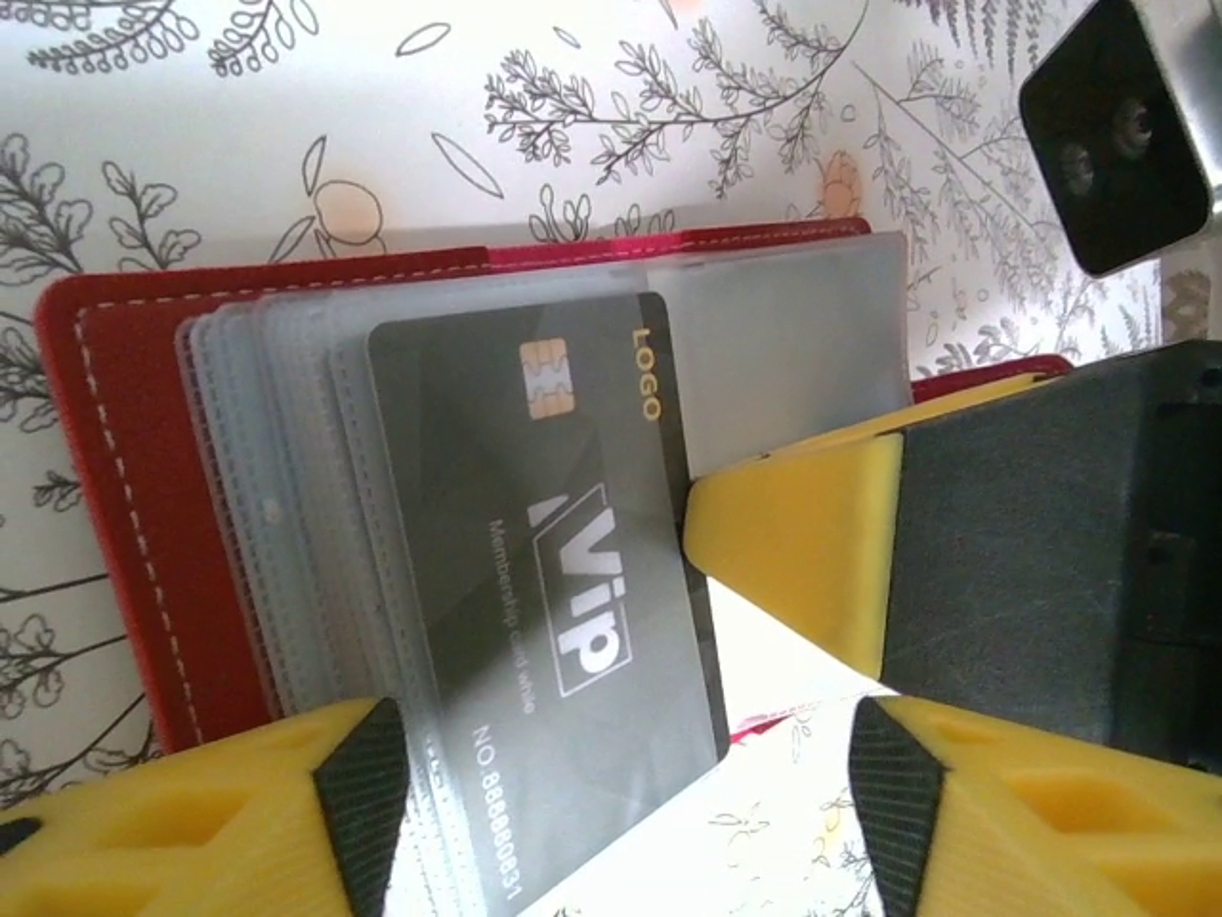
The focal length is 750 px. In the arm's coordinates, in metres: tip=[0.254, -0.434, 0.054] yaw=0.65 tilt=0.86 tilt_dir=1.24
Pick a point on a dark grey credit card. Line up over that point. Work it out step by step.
Dark grey credit card: pixel (556, 575)
Where the gripper would land: (530, 694)
Error right in the picture ~ 0.004 m
Error up in the picture ~ 0.017 m
Picture right, in the arm's axes = (cos(yaw), sin(yaw)) = (cos(0.65), sin(0.65)) = (0.796, 0.605)
Picture up, in the arm's axes = (-sin(yaw), cos(yaw)) = (-0.605, 0.796)
Move = error right * picture right + error up * picture up = 0.004 * (0.796, 0.605) + 0.017 * (-0.605, 0.796) = (-0.007, 0.016) m
Goal = tip + move = (0.254, -0.434) + (-0.007, 0.016) = (0.247, -0.418) m
Distance to move = sqrt((-0.007)**2 + 0.016**2) = 0.017 m
Lined up before the move (within 0.02 m)? 0.017 < 0.02, so yes
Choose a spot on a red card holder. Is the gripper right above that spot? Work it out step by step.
Red card holder: pixel (115, 497)
Where the gripper would land: (530, 694)
Error right in the picture ~ -0.050 m
Error up in the picture ~ 0.032 m
Picture right, in the arm's axes = (cos(yaw), sin(yaw)) = (cos(0.65), sin(0.65)) = (0.796, 0.605)
Picture up, in the arm's axes = (-sin(yaw), cos(yaw)) = (-0.605, 0.796)
Move = error right * picture right + error up * picture up = -0.050 * (0.796, 0.605) + 0.032 * (-0.605, 0.796) = (-0.059, -0.005) m
Goal = tip + move = (0.254, -0.434) + (-0.059, -0.005) = (0.195, -0.439) m
Distance to move = sqrt((-0.059)**2 + (-0.005)**2) = 0.059 m
Lined up (within 0.02 m)? 0.059 >= 0.02, so no
